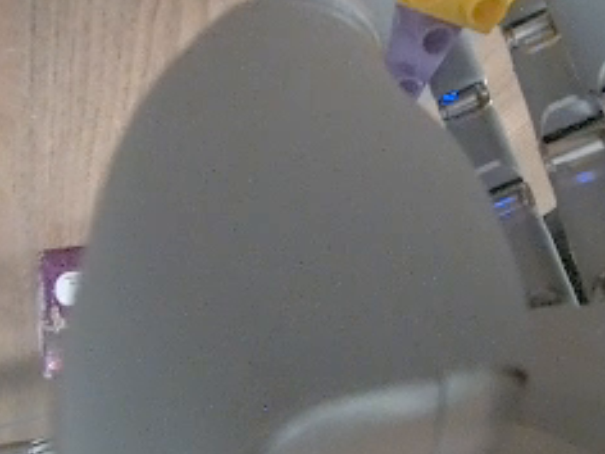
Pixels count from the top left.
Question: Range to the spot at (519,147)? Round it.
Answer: Estimated at 0.35 meters.

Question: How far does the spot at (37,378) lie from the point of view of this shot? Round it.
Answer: I'd estimate 0.49 meters.

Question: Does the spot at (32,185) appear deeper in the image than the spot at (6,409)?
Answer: Nope.

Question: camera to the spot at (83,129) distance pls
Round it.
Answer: Estimated at 0.23 meters.

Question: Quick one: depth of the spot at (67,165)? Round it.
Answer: Around 0.24 meters.

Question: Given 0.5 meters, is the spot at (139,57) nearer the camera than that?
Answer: Yep.

